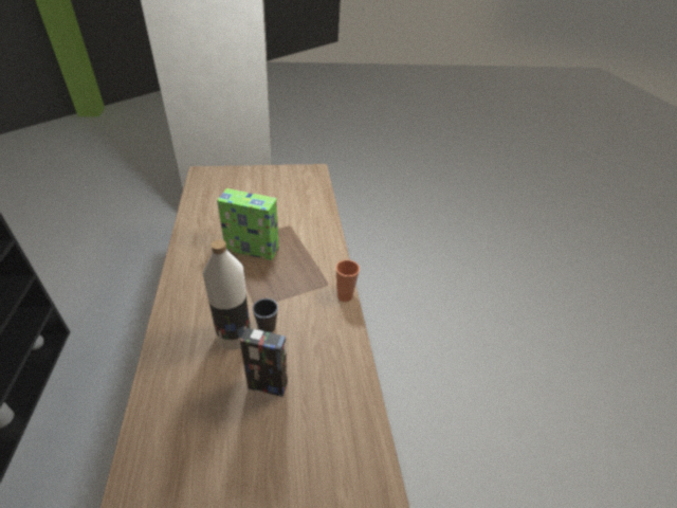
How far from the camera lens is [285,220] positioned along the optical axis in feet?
4.796

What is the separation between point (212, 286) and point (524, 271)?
1997mm

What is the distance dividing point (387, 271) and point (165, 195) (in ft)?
5.161

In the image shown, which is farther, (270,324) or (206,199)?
(206,199)

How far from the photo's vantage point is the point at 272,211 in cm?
120.5

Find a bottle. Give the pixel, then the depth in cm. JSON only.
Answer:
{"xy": [226, 296], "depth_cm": 91.3}

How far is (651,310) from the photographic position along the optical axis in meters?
2.189

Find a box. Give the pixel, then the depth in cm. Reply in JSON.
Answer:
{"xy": [264, 361], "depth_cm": 86.8}

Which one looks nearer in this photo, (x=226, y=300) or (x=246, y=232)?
(x=226, y=300)

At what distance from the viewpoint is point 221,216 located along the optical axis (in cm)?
123.0

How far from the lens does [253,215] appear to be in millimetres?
1196

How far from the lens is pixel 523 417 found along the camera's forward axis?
1685 mm

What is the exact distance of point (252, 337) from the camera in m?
0.847

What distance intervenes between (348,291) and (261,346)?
374mm

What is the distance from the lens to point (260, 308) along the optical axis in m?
1.080

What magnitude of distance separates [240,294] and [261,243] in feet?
1.136

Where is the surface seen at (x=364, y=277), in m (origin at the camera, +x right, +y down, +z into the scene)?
(0.142, 0.130, 2.253)

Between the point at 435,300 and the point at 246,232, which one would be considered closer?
the point at 246,232

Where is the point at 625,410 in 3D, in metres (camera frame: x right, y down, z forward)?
(1.214, 0.660, 1.737)

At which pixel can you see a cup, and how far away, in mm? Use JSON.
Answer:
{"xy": [266, 310], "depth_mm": 1091}
